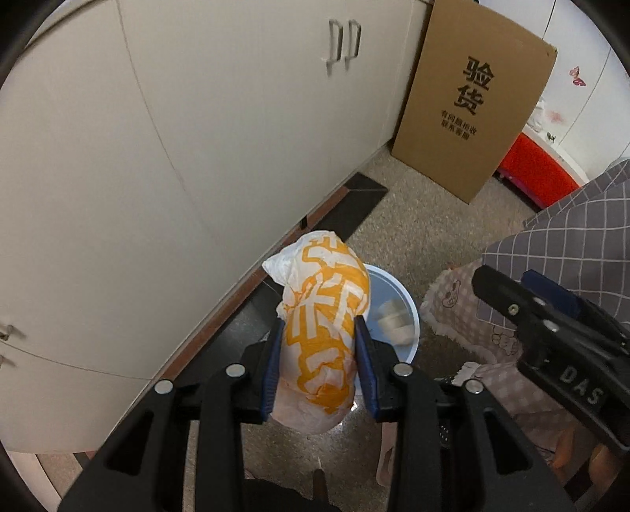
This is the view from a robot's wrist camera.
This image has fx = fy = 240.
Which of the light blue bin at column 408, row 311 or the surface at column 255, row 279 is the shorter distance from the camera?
light blue bin at column 408, row 311
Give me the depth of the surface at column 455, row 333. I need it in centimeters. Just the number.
43.4
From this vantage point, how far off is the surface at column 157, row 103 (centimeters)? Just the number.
18.4
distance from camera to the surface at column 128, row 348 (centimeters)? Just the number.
36.4
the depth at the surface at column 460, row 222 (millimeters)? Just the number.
860
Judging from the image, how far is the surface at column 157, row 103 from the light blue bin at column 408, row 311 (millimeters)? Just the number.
514
